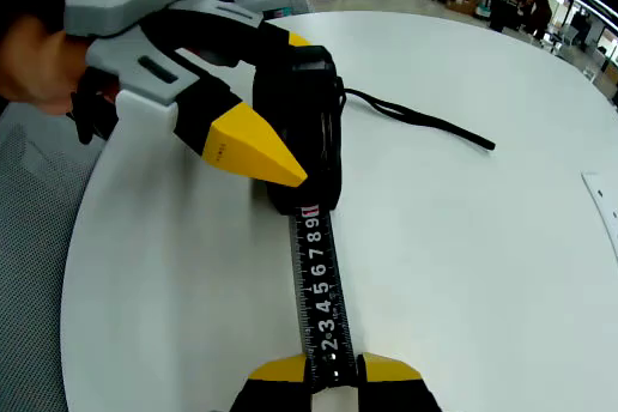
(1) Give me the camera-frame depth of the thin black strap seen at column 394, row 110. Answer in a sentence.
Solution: Looking through the camera, the thin black strap seen at column 394, row 110 is about 19.8 centimetres away.
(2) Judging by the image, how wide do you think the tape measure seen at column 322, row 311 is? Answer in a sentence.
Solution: The real-world width of the tape measure seen at column 322, row 311 is close to 2.3 centimetres.
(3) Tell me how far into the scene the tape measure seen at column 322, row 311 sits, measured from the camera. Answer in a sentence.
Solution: From the lens, the tape measure seen at column 322, row 311 is about 11.7 centimetres away.
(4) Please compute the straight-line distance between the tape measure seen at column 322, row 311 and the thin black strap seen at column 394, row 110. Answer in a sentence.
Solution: As the crow flies, the tape measure seen at column 322, row 311 to the thin black strap seen at column 394, row 110 is 17.5 centimetres.
